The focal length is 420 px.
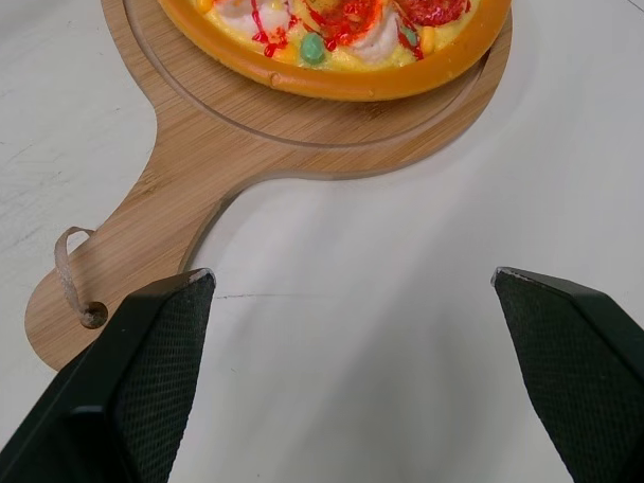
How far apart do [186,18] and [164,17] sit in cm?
2.8

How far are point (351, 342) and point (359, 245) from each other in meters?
0.039

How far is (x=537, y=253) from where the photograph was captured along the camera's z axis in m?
0.181

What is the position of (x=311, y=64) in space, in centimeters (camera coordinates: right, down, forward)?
(-0.4, -7.0, 16.3)

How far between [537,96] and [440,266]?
10.2cm

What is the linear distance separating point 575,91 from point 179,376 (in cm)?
22.3

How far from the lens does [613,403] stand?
6.3 cm

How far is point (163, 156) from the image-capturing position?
0.534 ft

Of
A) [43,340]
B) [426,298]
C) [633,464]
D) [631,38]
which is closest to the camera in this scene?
[633,464]

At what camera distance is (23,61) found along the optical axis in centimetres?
18.0

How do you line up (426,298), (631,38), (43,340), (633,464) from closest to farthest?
(633,464) → (43,340) → (426,298) → (631,38)

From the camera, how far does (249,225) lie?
17.4 cm

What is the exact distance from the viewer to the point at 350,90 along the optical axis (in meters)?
0.157

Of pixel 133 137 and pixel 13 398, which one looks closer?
pixel 13 398

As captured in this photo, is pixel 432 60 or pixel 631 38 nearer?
pixel 432 60

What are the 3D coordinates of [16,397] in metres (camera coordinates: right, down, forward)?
(-0.109, 0.056, 0.148)

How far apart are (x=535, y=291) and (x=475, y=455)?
0.102 meters

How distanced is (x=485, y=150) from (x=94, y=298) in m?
0.173

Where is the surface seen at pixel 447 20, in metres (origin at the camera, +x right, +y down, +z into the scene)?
(0.051, -0.090, 0.168)

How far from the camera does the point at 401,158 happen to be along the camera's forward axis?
0.175 metres

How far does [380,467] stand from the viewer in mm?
151

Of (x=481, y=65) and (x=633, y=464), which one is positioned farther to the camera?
(x=481, y=65)

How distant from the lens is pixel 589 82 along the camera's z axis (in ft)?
0.681
